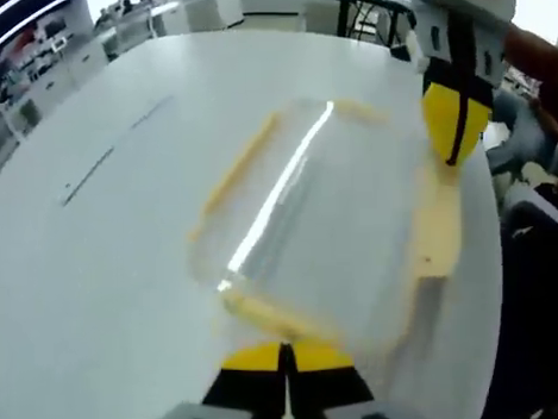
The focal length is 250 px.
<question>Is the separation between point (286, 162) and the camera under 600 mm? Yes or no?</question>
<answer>yes</answer>
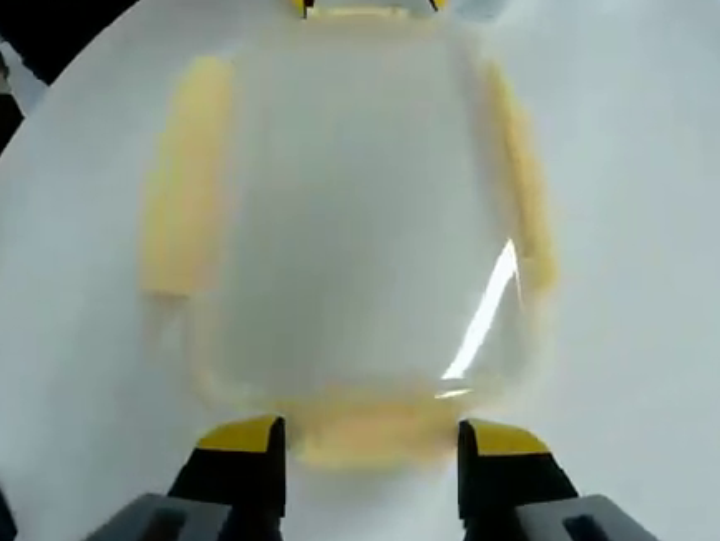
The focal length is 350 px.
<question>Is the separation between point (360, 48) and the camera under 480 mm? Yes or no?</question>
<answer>yes</answer>
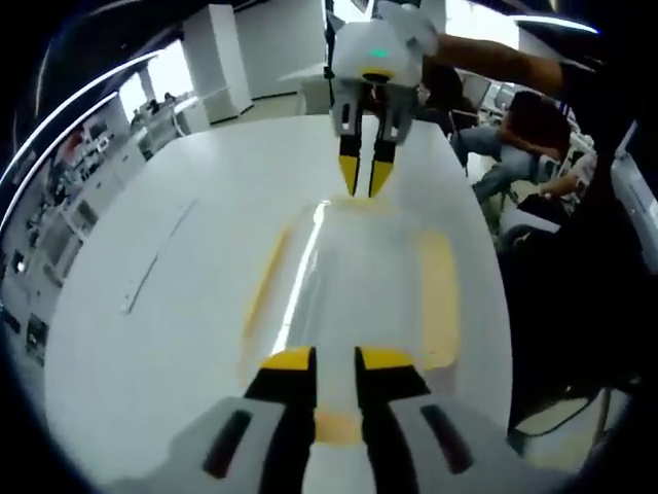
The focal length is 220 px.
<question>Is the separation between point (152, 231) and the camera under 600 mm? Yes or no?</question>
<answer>yes</answer>
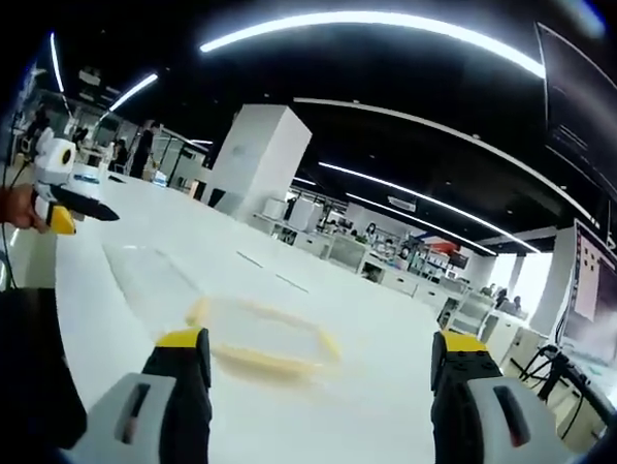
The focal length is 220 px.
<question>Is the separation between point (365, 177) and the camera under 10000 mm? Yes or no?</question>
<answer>yes</answer>
